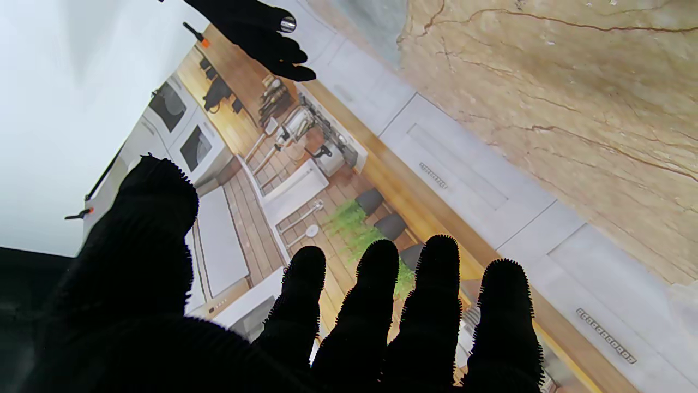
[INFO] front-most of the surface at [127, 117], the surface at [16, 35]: the surface at [16, 35]
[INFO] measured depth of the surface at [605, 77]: 8 inches
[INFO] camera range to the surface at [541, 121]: 13 inches
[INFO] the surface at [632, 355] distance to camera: 15 inches
